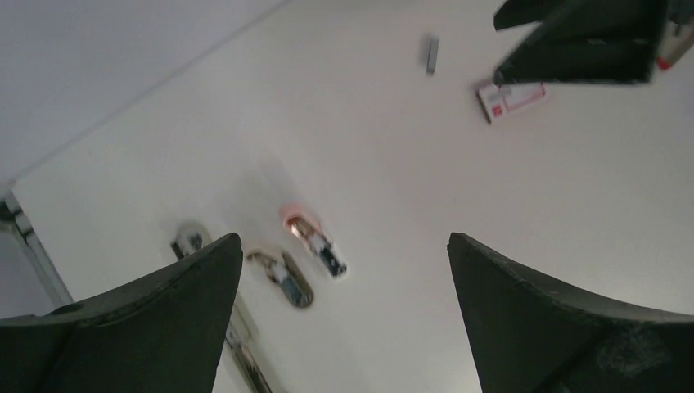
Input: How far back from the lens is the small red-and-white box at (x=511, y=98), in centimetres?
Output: It's 37.5 centimetres away.
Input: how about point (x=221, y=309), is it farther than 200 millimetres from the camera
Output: Nope
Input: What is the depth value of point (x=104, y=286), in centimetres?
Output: Its depth is about 41.5 centimetres.
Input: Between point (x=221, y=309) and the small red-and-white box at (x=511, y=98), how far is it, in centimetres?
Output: Close to 36.4 centimetres.
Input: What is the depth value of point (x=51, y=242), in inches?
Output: 16.6 inches, roughly.
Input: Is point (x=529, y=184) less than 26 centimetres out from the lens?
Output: Nope
